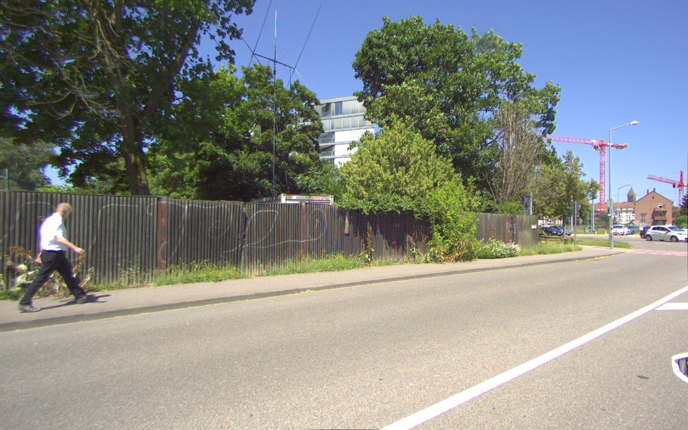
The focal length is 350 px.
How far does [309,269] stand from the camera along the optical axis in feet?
34.5

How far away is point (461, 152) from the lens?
2065 centimetres

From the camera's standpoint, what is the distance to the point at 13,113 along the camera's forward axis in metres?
15.1

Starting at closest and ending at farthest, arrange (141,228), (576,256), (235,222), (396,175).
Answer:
(141,228)
(235,222)
(396,175)
(576,256)

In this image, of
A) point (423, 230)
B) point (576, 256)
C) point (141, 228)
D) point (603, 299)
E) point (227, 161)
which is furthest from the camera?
point (227, 161)

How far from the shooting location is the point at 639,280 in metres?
9.50

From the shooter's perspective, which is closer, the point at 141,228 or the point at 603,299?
the point at 603,299

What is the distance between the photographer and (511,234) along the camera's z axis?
1874cm

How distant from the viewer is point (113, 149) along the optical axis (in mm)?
18572

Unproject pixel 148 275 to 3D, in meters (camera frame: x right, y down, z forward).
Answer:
(-4.72, 1.33, 8.42)

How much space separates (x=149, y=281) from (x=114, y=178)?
46.9ft

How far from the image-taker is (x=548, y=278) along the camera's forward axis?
10.0 m

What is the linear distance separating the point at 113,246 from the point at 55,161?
11.4 metres

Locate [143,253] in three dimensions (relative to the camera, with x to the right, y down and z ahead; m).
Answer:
(-4.89, 0.83, 8.47)

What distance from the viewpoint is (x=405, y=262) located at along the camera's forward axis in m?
12.6

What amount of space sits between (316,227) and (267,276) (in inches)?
103

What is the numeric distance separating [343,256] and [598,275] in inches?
306

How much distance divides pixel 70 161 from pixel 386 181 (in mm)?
14927

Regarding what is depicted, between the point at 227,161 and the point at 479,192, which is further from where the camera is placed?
the point at 227,161

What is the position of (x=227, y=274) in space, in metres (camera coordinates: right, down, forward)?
(-3.16, 1.44, 9.37)

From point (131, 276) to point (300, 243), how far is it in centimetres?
462

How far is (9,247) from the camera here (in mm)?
6374

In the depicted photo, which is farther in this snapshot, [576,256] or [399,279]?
[576,256]
